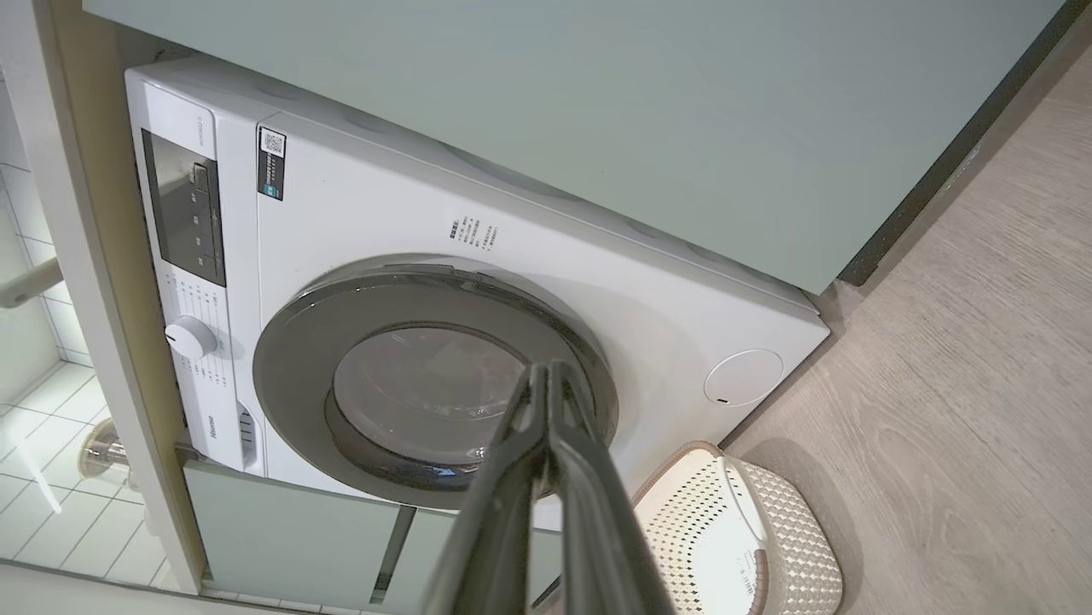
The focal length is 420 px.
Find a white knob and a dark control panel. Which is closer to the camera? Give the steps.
White knob: at (190, 337), depth: about 51.9 cm
Dark control panel: at (182, 209), depth: about 44.1 cm
Comparison: 44.1 < 51.9
Answer: dark control panel
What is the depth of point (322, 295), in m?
0.445
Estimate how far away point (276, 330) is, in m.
0.483
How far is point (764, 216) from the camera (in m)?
0.448
